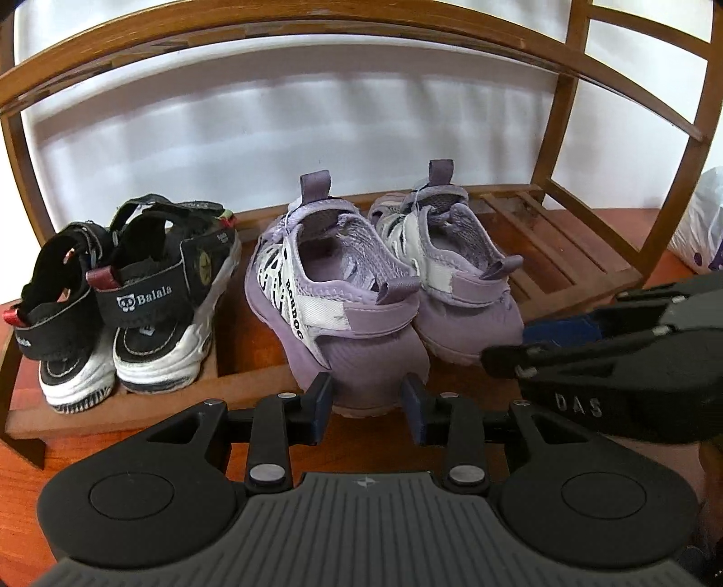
What is the distance between the camera and pixel <506, 164> in m? 0.436 meters
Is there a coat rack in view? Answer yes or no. no
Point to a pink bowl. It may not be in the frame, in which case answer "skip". skip
Along the viewing direction, how far away is pixel <92, 398> in m? 0.157 meters
